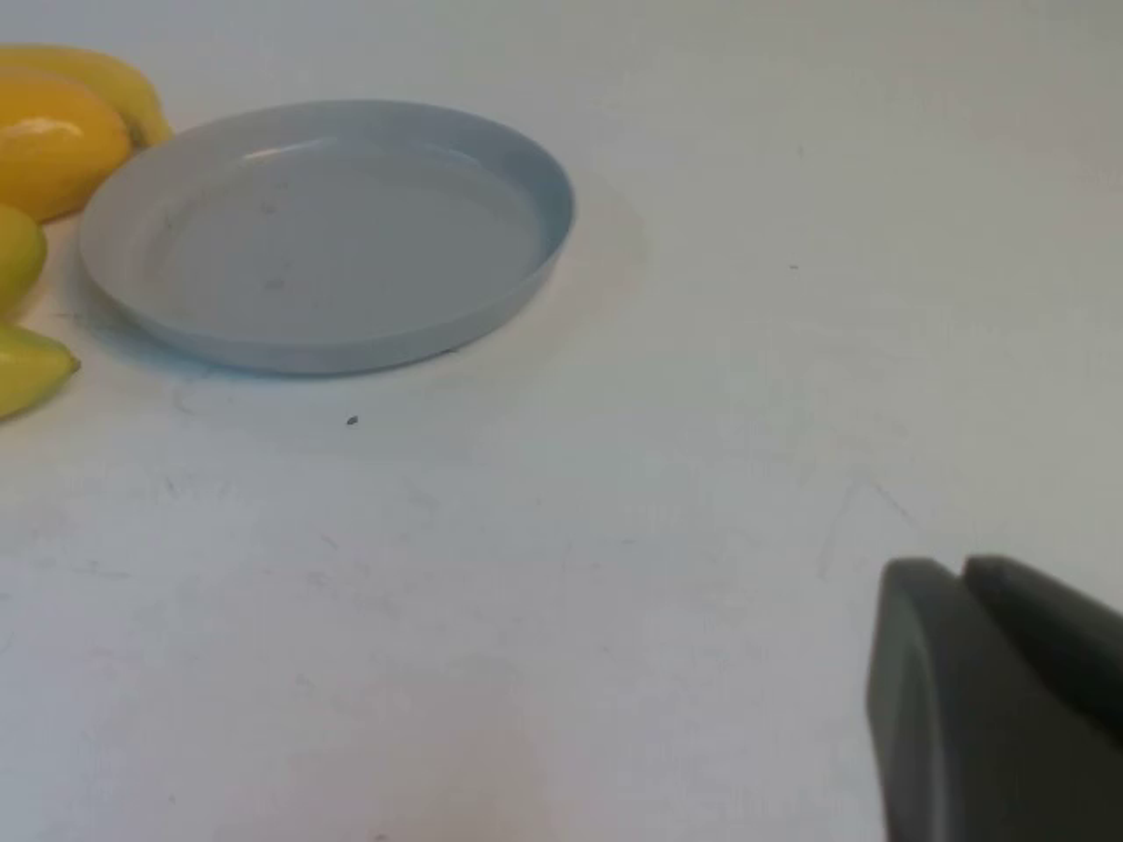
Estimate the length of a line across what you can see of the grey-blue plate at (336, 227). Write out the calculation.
Physical size: about 18.8 cm
Opposite edges: (76, 238), (567, 238)
Apparent size = 567 - 76 = 491 px
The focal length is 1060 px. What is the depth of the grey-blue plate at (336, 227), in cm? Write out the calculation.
Distance = focal length * physical size / apparent size = 1060 * 18.8 / 491 = 40.6 cm
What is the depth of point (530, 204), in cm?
46.2
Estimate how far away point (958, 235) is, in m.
0.459
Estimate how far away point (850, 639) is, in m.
0.295
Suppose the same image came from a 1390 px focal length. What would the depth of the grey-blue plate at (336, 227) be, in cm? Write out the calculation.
Distance = focal length * physical size / apparent size = 1390 * 18.8 / 491 = 53.2 cm
